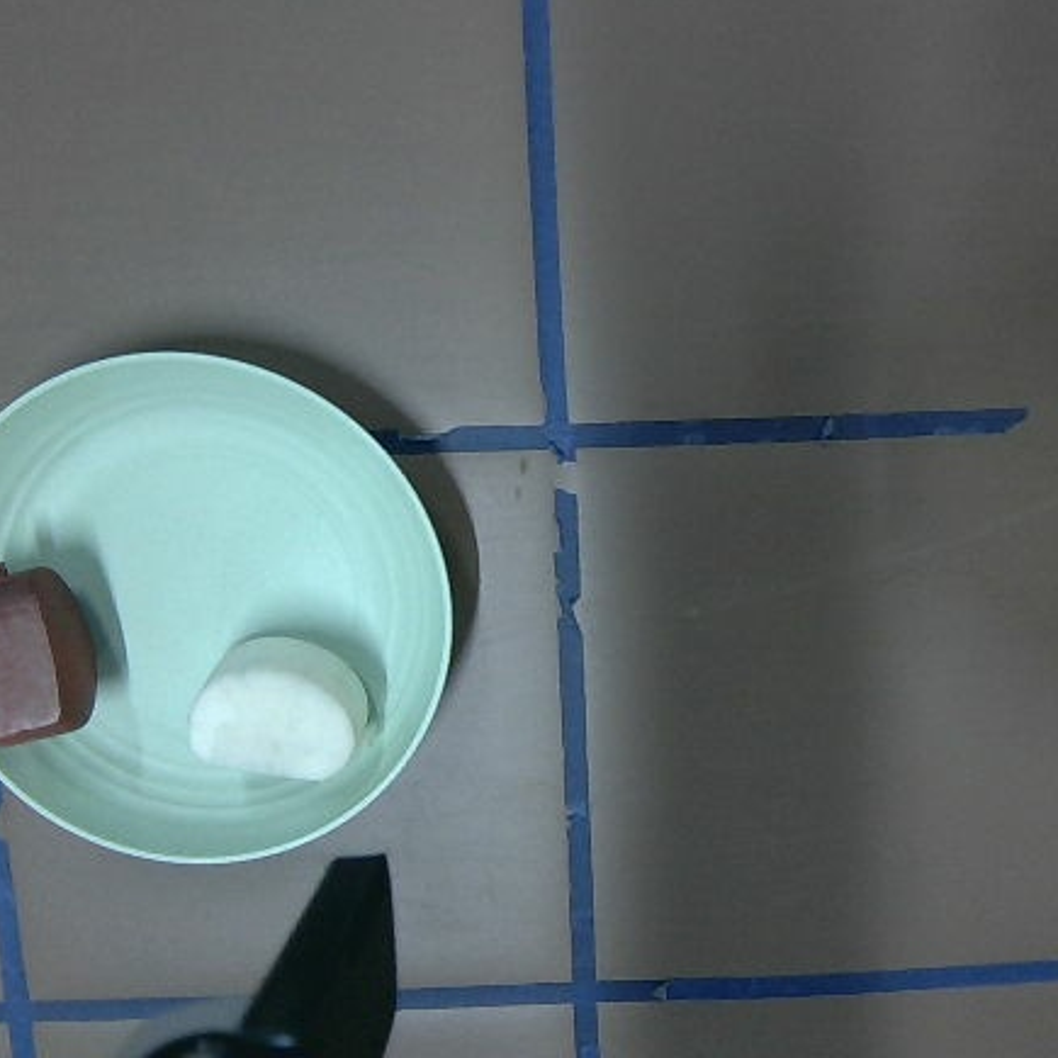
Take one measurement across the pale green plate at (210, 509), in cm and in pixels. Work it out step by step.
Real size ≈ 19.9 cm
Edges: (184, 353), (184, 859)
Size in pixels = 859 - 353 = 506 px
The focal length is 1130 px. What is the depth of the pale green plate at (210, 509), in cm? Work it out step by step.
Depth = focal length × real size / size in pixels = 1130 × 19.9 / 506 = 44.4 cm
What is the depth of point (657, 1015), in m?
0.487
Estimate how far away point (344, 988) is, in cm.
12.4
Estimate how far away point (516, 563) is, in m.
0.454
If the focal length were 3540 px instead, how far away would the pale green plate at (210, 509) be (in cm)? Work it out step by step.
Depth = focal length × real size / size in pixels = 3540 × 19.9 / 506 = 139.2 cm
